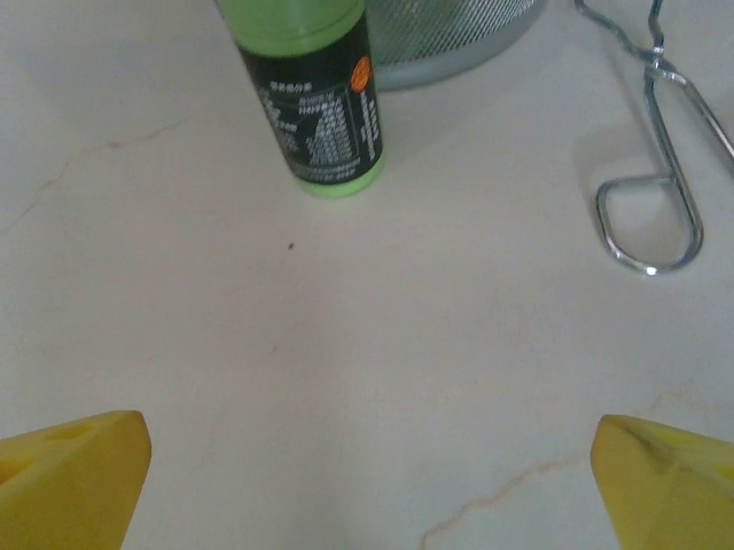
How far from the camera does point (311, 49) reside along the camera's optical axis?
0.147 m

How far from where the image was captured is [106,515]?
81 millimetres

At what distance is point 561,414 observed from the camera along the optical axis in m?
0.165

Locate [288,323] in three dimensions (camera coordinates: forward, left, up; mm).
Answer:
(194, 33, -21)

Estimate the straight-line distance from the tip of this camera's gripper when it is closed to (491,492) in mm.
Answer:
88

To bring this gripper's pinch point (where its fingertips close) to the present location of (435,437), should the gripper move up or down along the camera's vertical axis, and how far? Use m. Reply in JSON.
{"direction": "down", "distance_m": 0.027}

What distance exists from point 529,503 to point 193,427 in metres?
0.129

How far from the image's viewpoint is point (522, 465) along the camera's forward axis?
0.160 meters

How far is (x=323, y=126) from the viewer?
0.584 feet

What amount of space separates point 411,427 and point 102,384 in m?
0.132

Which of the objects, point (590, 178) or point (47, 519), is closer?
point (47, 519)

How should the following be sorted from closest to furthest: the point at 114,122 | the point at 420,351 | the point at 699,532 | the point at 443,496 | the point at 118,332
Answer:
the point at 699,532 → the point at 443,496 → the point at 420,351 → the point at 118,332 → the point at 114,122

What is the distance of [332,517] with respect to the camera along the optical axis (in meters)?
0.160

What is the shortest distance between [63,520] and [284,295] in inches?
5.26

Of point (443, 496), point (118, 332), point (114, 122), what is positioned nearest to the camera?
point (443, 496)

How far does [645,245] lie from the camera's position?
0.621 feet

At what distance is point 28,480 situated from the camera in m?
0.065

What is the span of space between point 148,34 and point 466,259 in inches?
10.32

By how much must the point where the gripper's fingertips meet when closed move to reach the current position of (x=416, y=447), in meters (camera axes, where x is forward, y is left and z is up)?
(0.072, -0.018, -0.030)

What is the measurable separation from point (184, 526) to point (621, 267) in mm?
199

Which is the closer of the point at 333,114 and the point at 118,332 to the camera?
the point at 333,114

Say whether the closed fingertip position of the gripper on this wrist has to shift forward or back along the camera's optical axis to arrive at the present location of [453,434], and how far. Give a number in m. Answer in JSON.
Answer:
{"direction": "forward", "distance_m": 0.073}

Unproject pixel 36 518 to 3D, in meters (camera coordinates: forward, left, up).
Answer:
(0.065, 0.048, -0.035)

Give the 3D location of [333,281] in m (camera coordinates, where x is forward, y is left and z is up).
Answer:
(0.201, 0.014, -0.003)

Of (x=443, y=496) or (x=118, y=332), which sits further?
(x=118, y=332)

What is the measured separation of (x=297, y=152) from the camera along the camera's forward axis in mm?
196
